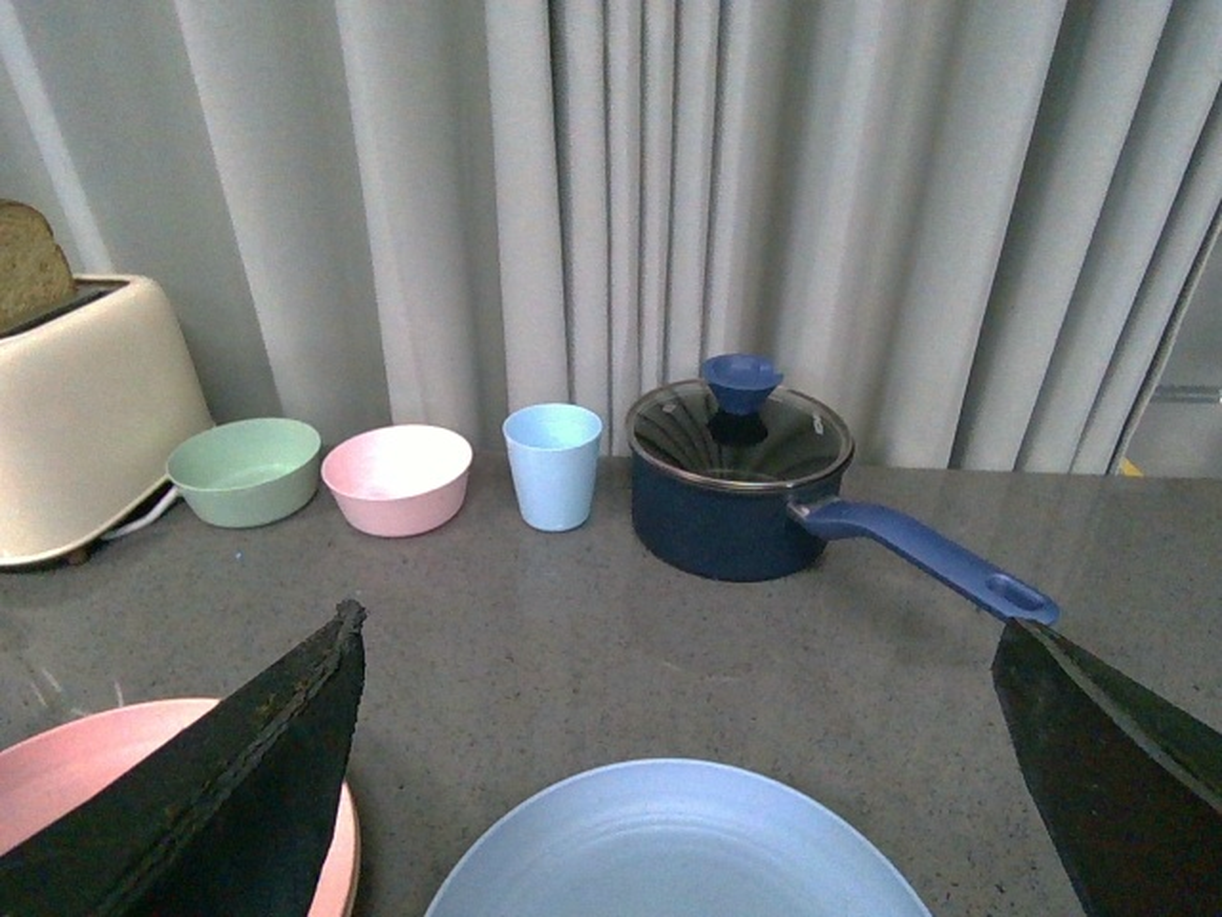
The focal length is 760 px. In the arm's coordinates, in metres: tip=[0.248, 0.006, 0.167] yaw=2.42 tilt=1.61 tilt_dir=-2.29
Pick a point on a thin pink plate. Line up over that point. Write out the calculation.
Thin pink plate: pixel (58, 768)
Going straight down, the gripper lands: below the image
Error right in the image: about -0.292 m
Error up in the image: about 0.183 m
Image right, in the arm's axes = (cos(yaw), sin(yaw)) = (cos(2.42), sin(2.42)) = (-0.751, 0.661)
Image up, in the arm's axes = (-sin(yaw), cos(yaw)) = (-0.661, -0.751)
Move = error right * image right + error up * image up = -0.292 * (-0.751, 0.661) + 0.183 * (-0.661, -0.751) = (0.098, -0.330) m
Goal = tip + move = (0.248, 0.006) + (0.098, -0.330) = (0.346, -0.324) m
Length of the move = sqrt(0.098^2 + (-0.330)^2) = 0.344 m
Lined up to begin with (within 0.02 m)? 0.344 >= 0.02, so no
